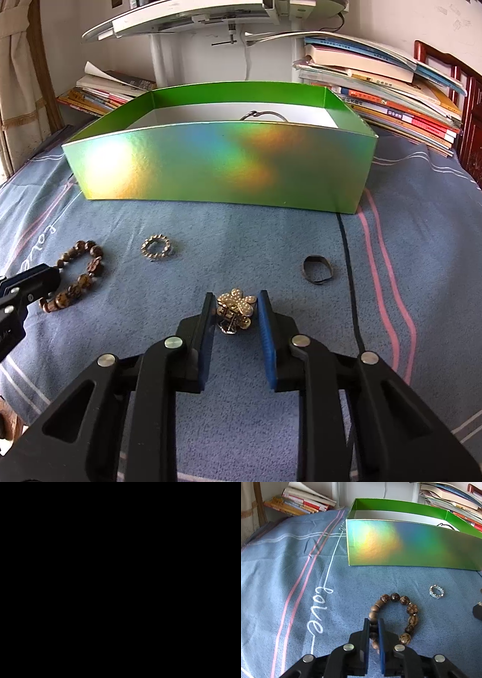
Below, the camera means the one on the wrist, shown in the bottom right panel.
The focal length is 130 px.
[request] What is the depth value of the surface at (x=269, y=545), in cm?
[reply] 28.8 centimeters.
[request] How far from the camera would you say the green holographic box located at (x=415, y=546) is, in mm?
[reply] 169 millimeters.
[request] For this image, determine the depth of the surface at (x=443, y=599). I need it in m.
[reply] 0.149 meters.
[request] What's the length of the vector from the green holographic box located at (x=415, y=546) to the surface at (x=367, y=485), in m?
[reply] 0.511 meters.
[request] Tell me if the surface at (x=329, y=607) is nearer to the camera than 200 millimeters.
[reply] Yep.
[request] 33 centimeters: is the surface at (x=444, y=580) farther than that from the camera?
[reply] Nope.
